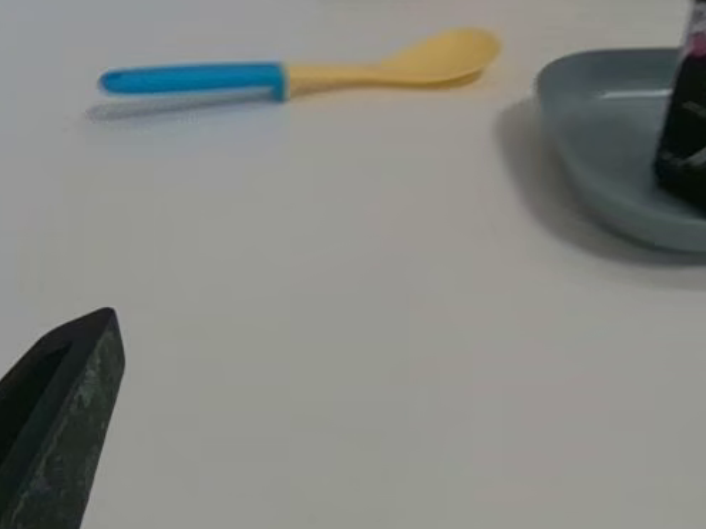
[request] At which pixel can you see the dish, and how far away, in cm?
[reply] (609, 111), 40 cm
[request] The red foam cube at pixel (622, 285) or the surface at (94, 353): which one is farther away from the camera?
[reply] Can't see any red foam cube
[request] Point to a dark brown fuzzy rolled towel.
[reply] Dark brown fuzzy rolled towel not found
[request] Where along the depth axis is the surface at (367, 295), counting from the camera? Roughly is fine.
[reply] 30 cm
